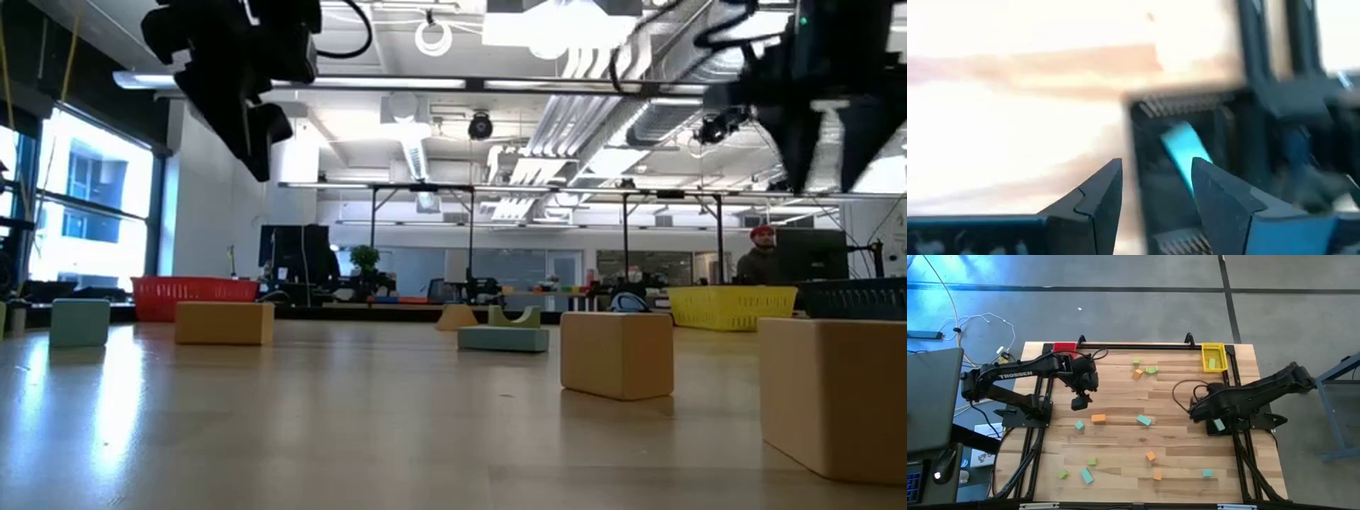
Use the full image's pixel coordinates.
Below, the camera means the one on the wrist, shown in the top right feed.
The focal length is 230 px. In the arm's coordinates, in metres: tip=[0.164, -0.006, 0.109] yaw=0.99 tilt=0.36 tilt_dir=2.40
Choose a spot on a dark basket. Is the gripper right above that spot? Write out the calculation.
Dark basket: at (1140, 142)
Going straight down, the gripper lands at: (1140, 145)
Error right in the picture ≈ 0.000 m
Error up in the picture ≈ 0.004 m
Picture right, in the arm's axes = (cos(yaw), sin(yaw)) = (cos(0.99), sin(0.99)) = (0.549, 0.836)
Picture up, in the arm's axes = (-sin(yaw), cos(yaw)) = (-0.836, 0.549)
Move = error right * picture right + error up * picture up = 0.000 * (0.549, 0.836) + 0.004 * (-0.836, 0.549) = (-0.003, 0.002) m
Target = tip + move = (0.164, -0.006) + (-0.003, 0.002) = (0.161, -0.004) m
Length of the move = sqrt((-0.003)^2 + 0.002^2) = 0.004 m
Lined up (within 0.02 m)? 0.004 < 0.02, so yes
